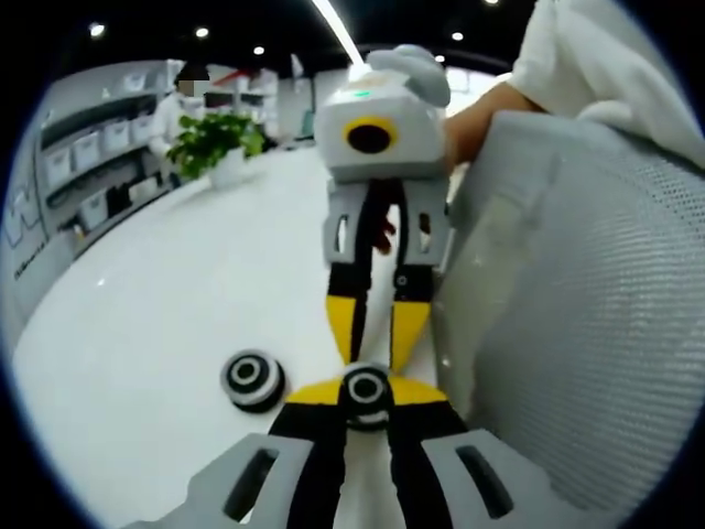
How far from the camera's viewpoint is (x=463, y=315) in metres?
0.19

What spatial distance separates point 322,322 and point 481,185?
0.20 m

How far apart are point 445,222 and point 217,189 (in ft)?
2.67

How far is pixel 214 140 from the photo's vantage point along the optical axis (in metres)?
0.54

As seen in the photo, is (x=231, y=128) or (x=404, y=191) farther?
(x=231, y=128)

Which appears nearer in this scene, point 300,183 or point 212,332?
point 212,332

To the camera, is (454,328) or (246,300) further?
(246,300)

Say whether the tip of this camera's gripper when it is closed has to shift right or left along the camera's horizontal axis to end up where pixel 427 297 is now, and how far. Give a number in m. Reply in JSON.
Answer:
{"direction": "right", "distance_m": 0.036}

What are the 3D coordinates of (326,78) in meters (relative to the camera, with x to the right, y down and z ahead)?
(-0.687, -3.988, 3.634)

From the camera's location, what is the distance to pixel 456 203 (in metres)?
0.25

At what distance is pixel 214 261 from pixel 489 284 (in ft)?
1.08

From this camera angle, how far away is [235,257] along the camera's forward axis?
0.937 feet

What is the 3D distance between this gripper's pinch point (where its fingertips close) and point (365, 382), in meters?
0.01

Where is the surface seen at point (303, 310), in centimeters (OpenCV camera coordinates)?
(-5.0, 3.5, 20.4)

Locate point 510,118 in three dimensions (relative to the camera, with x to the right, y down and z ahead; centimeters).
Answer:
(14.9, -15.1, 15.9)

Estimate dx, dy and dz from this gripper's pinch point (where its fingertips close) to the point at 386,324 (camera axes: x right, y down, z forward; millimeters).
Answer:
(18, -15, 71)

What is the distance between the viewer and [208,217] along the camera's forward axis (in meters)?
0.44

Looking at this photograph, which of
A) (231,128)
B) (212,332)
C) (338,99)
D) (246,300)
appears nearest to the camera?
(338,99)

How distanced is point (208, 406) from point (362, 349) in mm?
125

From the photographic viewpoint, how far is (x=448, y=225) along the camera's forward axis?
134 mm

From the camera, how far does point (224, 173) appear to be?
25.42 inches

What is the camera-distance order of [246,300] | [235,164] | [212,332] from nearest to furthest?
[212,332] → [246,300] → [235,164]

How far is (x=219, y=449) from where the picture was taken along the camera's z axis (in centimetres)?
9.6

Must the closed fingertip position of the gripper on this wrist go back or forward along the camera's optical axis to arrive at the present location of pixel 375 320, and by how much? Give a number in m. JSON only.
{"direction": "forward", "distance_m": 0.076}

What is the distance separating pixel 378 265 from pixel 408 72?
7.65 inches

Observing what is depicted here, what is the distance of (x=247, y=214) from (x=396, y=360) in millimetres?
415

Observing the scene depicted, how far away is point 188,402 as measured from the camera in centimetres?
11.9
